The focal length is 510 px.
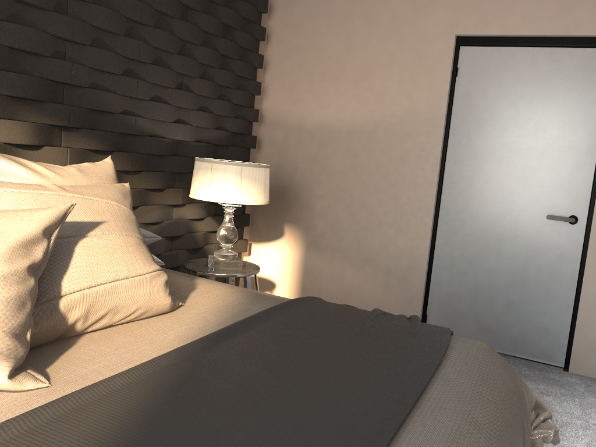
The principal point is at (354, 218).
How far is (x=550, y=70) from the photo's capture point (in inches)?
128

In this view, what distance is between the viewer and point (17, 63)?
86.0 inches

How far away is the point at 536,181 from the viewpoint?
3.33 metres

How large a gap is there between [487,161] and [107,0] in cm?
240

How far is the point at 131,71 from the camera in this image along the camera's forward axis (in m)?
2.76

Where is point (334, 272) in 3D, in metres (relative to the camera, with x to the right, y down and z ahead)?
(-0.15, 0.41, 3.87)

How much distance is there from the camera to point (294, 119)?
393 cm

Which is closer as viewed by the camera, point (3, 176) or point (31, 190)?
point (31, 190)

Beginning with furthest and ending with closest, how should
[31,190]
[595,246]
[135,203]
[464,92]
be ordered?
[464,92], [595,246], [135,203], [31,190]

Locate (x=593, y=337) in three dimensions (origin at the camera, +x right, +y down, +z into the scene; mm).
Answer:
(1492, 746, 3198)

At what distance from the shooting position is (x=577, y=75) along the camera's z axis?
126 inches

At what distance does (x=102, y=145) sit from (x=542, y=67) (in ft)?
8.67

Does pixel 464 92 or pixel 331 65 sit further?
pixel 331 65

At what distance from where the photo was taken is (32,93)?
2222 millimetres

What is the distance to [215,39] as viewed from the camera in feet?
10.9

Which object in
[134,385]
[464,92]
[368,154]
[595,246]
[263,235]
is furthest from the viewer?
[263,235]

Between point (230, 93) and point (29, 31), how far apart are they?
1.48m

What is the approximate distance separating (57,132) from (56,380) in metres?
1.64

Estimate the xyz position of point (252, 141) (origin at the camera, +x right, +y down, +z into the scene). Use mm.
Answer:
(-762, -581, 3850)

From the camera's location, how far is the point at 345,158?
378 cm

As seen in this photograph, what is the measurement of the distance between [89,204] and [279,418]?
91 centimetres

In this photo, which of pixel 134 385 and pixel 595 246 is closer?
pixel 134 385

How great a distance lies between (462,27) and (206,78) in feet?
5.62
